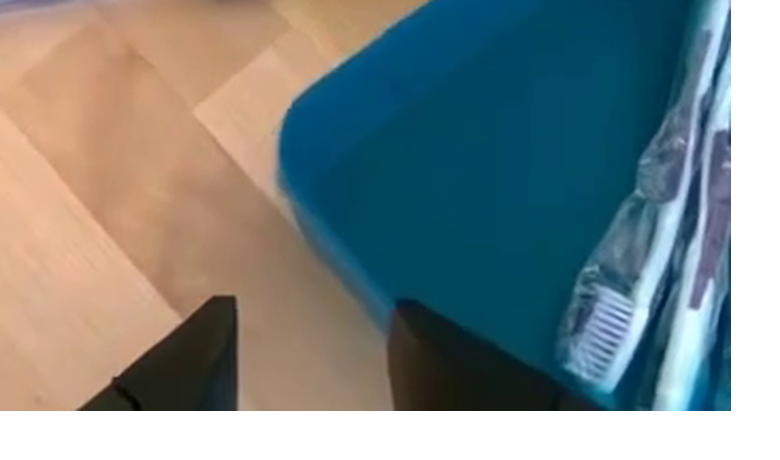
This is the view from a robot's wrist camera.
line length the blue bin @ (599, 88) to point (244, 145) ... 12.6 cm
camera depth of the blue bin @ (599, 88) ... 25.7 cm
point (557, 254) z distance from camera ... 24.3 cm
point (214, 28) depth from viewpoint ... 23.6 cm
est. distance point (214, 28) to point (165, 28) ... 1.7 cm
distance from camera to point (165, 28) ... 23.3 cm
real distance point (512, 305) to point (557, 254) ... 2.3 cm
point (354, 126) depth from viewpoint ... 23.0 cm
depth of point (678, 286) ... 23.8 cm
